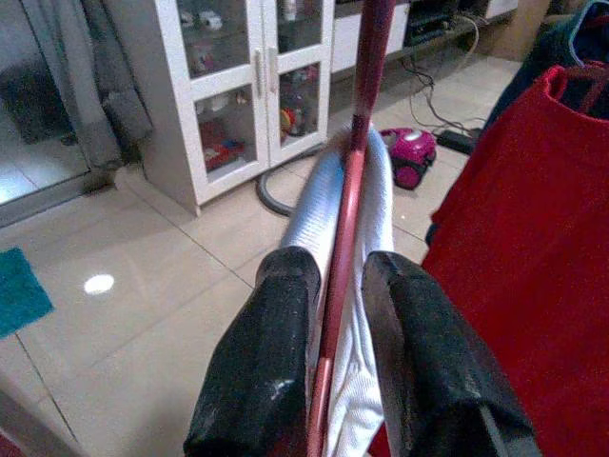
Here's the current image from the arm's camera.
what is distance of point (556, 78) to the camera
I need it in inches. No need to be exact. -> 12 inches
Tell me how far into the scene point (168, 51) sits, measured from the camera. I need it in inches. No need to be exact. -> 38 inches
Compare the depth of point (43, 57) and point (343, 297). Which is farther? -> point (43, 57)
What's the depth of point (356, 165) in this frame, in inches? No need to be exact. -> 5 inches
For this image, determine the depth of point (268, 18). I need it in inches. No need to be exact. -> 45 inches
